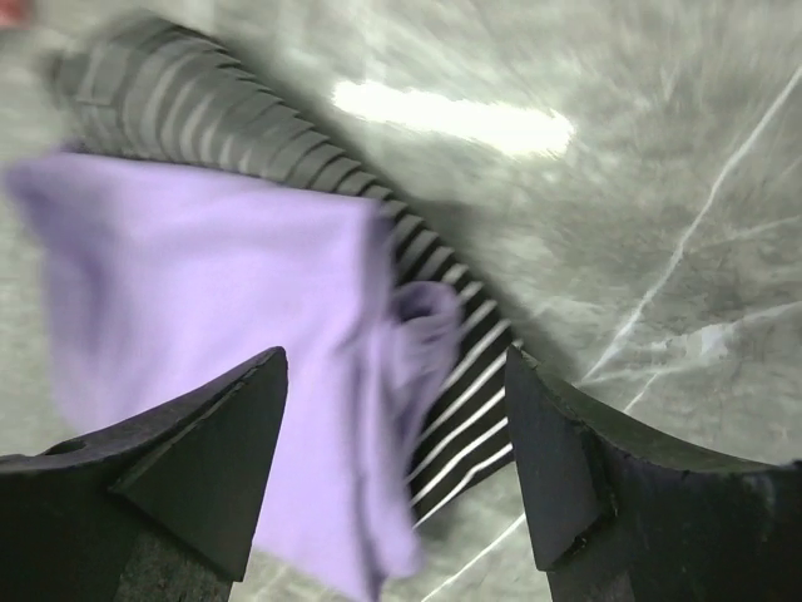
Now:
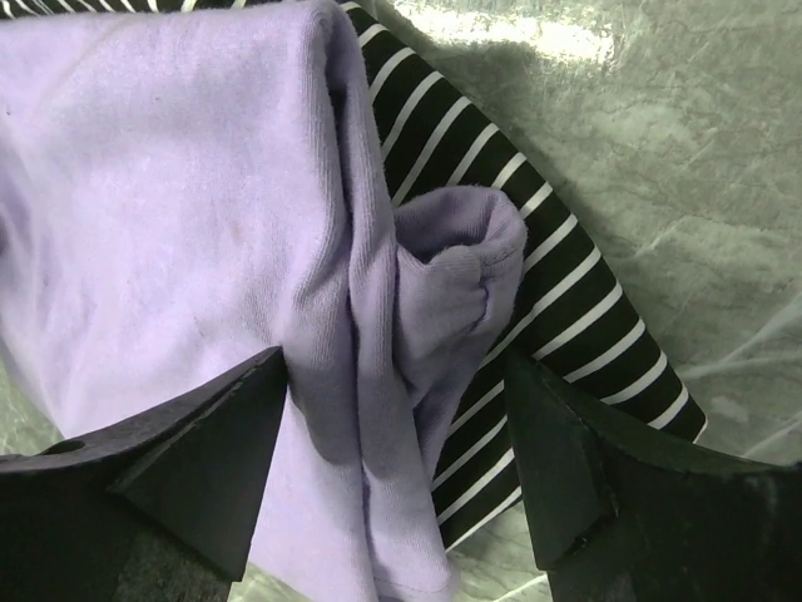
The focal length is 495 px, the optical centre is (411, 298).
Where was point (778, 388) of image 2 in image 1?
[612, 394]
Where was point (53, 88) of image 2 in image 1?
[173, 212]
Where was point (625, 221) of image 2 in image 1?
[523, 298]
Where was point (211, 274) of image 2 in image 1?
[270, 329]
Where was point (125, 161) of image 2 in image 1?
[218, 257]
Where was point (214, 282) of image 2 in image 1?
[273, 334]
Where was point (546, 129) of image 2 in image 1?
[477, 245]
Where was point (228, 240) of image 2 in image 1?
[286, 308]
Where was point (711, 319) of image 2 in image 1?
[573, 355]
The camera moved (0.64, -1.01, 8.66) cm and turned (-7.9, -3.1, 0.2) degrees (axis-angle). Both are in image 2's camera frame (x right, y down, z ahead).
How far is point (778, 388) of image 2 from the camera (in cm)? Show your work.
Same point in image 1: (612, 394)
Lens distortion: small
Without the rotation = (612, 394) rotated by (7.9, 3.1, -0.2) degrees = (640, 325)
Shift in x = 640 − 778 = -138 px
Pixels from centre = 640 − 411 = 229 px
Depth = (focal length × move right − pixels from centre × move ahead) ÷ shift = (495 × 0.64 − 229 × 8.66) ÷ (-138) = (316.8 − 1983.14) ÷ (-138) = -1666.34 ÷ (-138) = 12.1 cm
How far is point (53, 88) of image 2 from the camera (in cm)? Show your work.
Same point in image 1: (173, 212)
Lens distortion: small
Without the rotation = (173, 212) rotated by (7.9, 3.1, -0.2) degrees = (197, 143)
Shift in x = 197 − 53 = 144 px
Pixels from centre = 197 − 411 = -214 px
Depth = (focal length × move right − pixels from centre × move ahead) ÷ shift = (495 × 0.64 − (-214) × 8.66) ÷ 144 = (316.8 − (-1853.24)) ÷ 144 = 2170.04 ÷ 144 = 15.1 cm
